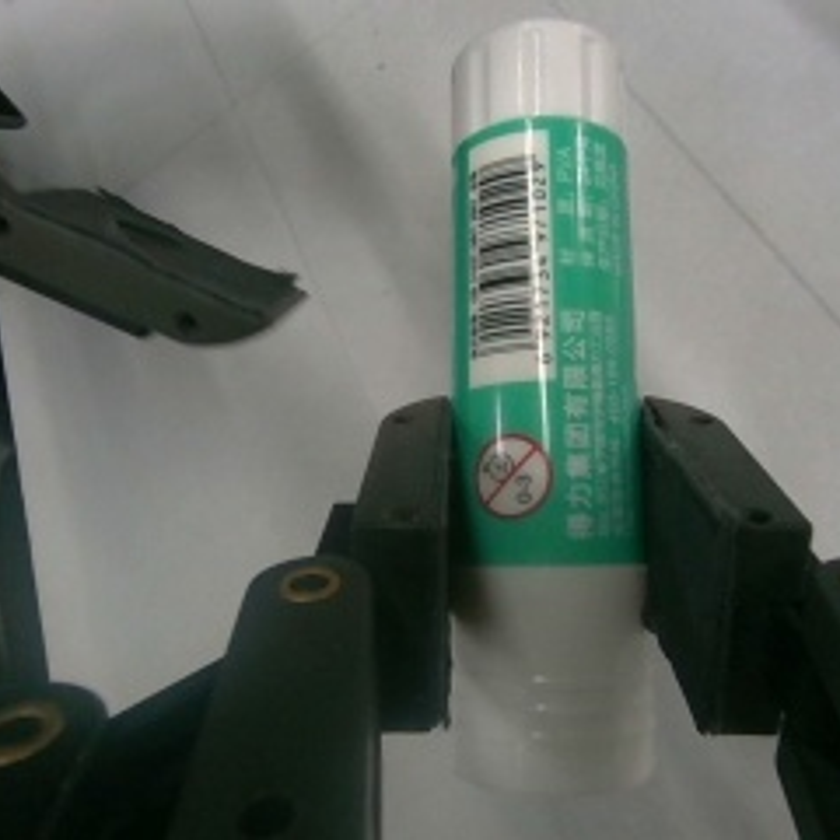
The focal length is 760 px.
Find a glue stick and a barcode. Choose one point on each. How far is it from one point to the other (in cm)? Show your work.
Glue stick: pixel (554, 705), depth: about 7.9 cm
Barcode: pixel (509, 215), depth: about 8.3 cm
Difference in the image plane: about 5.2 cm
Depth difference = 8.3 - 7.9 = 0.4 cm
Distance = sqrt(difference in the image plane^2 + depth difference^2) = sqrt(5.2^2 + 0.4^2) = 5.2 cm
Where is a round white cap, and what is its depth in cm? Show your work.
Position in the image: (533, 71)
Edge pixels: (453, 84), (621, 73)
Size in pixels = sqrt((621 - 453)^2 + (84 - 73)^2) = 168 px
True size: about 2.0 cm
Depth = focal length * true size / size in pixels = 760 * 2.0 / 168 = 9.0 cm
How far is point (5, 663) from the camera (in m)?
0.28
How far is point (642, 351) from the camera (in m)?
0.16
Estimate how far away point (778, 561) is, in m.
0.07
